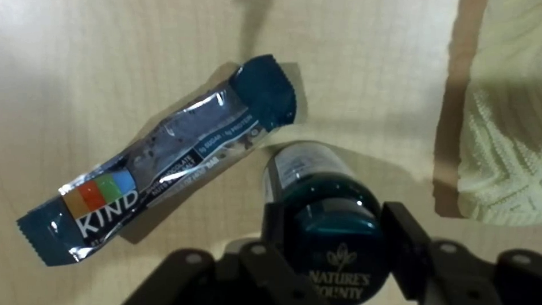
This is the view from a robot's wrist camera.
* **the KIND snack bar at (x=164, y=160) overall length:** 15 cm
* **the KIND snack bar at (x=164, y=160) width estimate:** 4 cm
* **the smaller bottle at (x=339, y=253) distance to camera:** 15 cm
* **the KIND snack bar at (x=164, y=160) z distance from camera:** 22 cm
